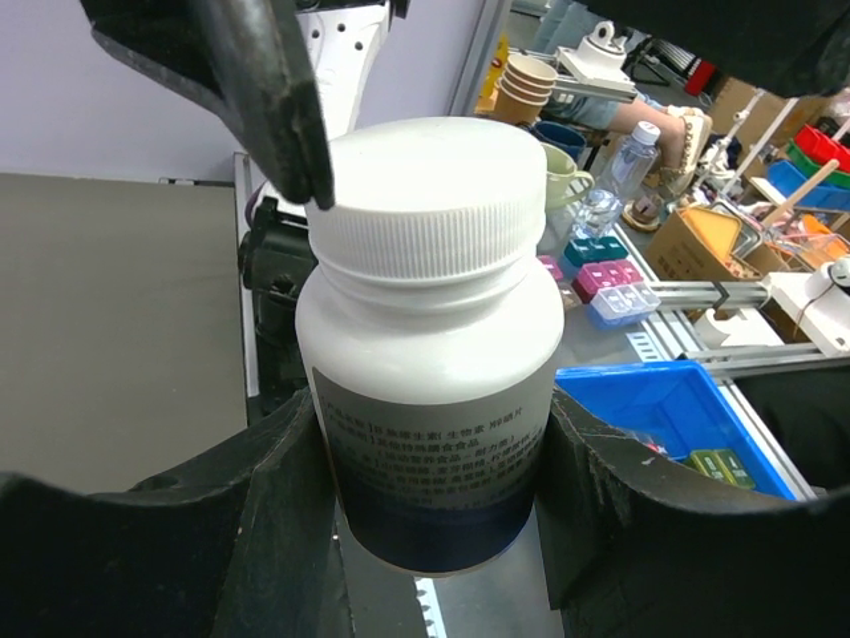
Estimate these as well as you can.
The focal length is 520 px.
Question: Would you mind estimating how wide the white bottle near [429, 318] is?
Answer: 4.5 cm

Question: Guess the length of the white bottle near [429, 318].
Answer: 9.1 cm

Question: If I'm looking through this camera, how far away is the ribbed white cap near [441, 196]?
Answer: 6.9 cm

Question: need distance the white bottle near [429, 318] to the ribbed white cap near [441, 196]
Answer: 1.9 cm

